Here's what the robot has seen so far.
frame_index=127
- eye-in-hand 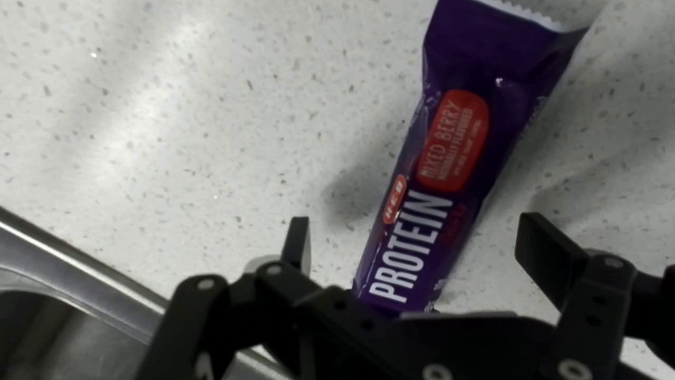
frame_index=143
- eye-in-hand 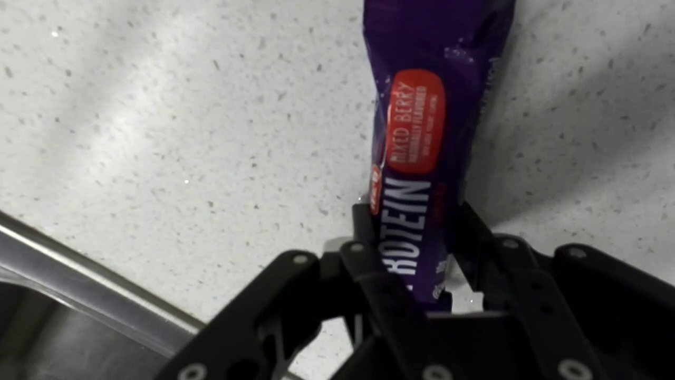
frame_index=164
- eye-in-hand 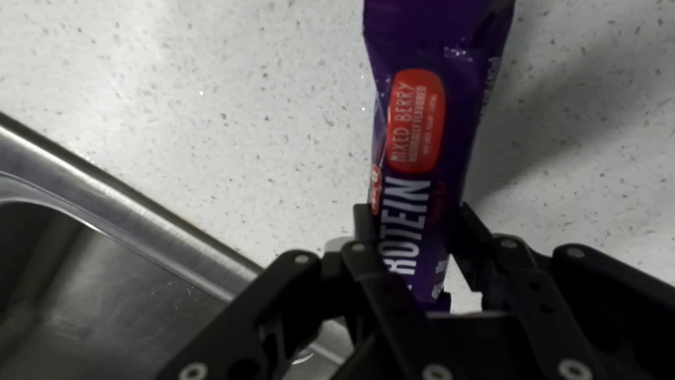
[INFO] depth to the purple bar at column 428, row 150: 13 cm
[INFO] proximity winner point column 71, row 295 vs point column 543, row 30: Point column 543, row 30
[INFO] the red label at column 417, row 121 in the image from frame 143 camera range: 13 cm
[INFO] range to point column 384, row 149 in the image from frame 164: 13 cm
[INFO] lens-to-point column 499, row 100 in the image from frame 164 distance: 18 cm
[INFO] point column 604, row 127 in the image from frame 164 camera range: 18 cm
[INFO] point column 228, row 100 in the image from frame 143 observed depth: 15 cm
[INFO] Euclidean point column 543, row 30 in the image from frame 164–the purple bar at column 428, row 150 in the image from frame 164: 8 cm
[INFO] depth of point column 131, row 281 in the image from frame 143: 21 cm
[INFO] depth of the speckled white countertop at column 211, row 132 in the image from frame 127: 16 cm
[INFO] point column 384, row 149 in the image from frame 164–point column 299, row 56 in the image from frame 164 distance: 7 cm
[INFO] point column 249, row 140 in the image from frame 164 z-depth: 20 cm
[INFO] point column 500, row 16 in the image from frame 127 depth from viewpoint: 12 cm
